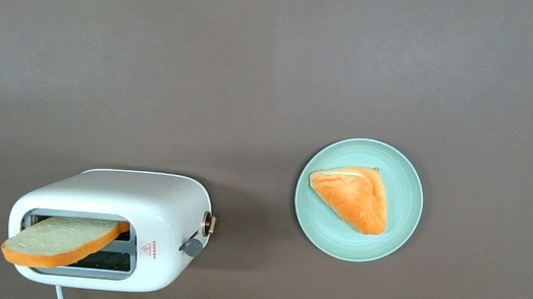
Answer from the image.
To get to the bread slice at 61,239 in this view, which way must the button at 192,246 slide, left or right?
left
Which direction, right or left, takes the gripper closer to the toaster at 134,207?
left
